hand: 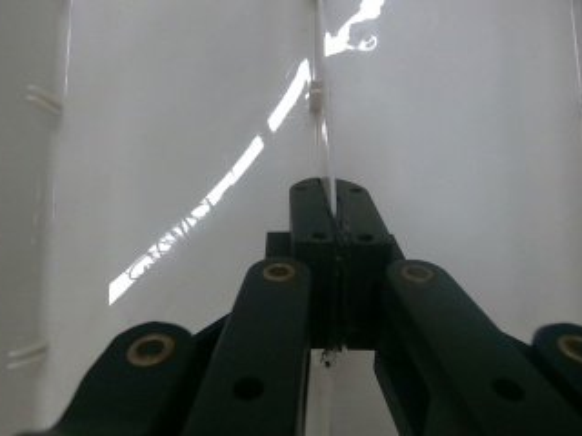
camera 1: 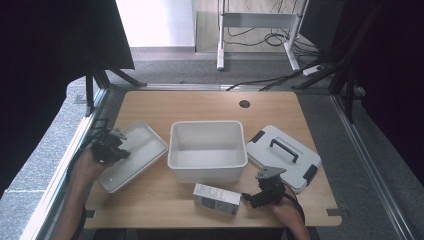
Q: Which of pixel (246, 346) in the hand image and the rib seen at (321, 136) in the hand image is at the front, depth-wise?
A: pixel (246, 346) in the hand image
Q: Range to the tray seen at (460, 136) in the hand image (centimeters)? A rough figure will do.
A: 17 centimetres
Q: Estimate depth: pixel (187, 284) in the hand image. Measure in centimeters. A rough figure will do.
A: 17 centimetres
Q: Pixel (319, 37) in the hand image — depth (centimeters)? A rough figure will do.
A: 18 centimetres
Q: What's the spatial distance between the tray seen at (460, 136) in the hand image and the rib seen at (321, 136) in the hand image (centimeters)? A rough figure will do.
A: 6 centimetres
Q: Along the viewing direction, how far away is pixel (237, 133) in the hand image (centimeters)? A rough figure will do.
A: 18 centimetres
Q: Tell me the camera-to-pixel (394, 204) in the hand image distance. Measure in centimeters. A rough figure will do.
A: 17 centimetres
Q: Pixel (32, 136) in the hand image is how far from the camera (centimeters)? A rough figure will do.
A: 17 centimetres
